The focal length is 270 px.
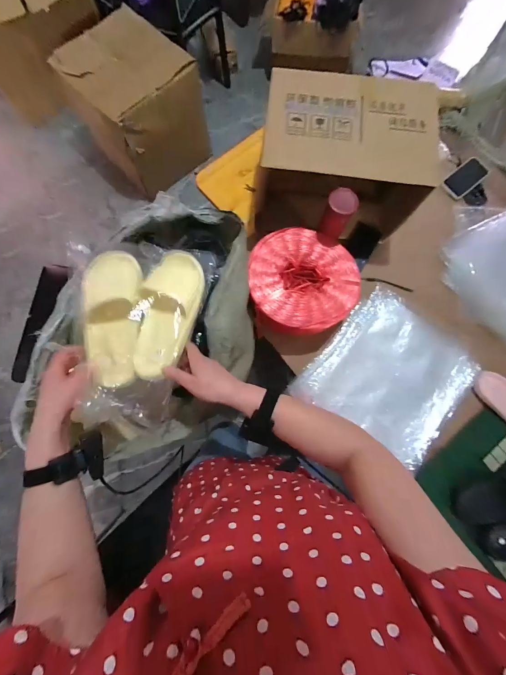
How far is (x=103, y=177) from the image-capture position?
162.1cm

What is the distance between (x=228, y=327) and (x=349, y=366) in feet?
1.206

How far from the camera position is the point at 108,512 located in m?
1.307

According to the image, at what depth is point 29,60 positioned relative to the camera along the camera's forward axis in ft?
4.645

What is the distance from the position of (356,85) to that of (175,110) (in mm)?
1013

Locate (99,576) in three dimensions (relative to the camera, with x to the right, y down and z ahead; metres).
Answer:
(-0.202, 0.312, 0.356)

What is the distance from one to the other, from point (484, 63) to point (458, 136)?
367 millimetres

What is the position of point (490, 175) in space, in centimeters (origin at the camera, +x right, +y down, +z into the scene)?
(82.4, -56.4, 92.7)

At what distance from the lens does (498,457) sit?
2.418 feet

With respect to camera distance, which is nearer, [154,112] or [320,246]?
[320,246]

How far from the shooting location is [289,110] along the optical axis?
61.9 centimetres

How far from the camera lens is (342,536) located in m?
0.255

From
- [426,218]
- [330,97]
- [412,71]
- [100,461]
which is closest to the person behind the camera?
[100,461]

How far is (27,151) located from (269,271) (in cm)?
214.8

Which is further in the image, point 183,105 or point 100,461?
point 183,105

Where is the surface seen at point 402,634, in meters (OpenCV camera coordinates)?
(0.102, 0.203, 0.186)

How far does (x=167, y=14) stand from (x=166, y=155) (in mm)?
814

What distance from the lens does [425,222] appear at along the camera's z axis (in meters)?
0.843

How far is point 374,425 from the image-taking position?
712mm

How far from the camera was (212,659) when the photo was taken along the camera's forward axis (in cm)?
17.5

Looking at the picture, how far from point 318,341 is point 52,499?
0.675m

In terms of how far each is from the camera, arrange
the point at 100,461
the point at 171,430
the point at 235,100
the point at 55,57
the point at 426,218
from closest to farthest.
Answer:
1. the point at 100,461
2. the point at 171,430
3. the point at 426,218
4. the point at 55,57
5. the point at 235,100
